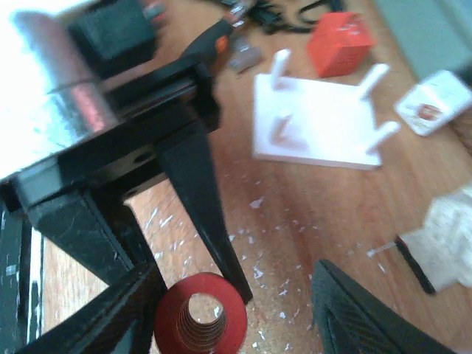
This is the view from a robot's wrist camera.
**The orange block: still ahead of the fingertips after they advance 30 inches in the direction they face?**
no

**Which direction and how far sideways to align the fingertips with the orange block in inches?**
right by 5.1 inches

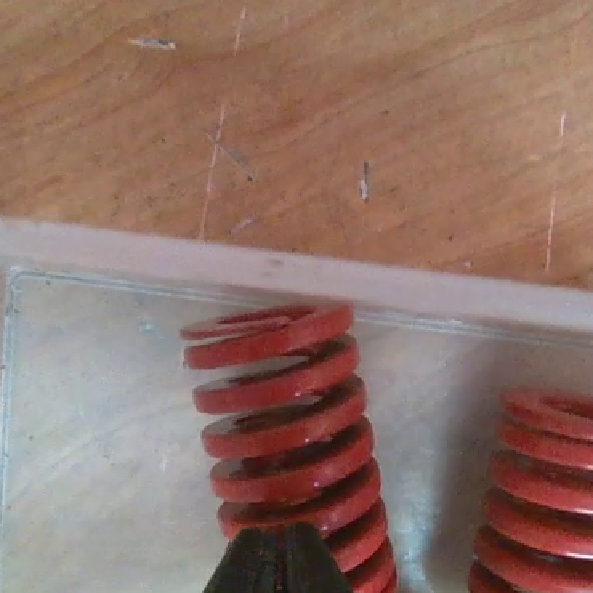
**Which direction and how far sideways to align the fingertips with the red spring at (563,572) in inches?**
right by 1.8 inches

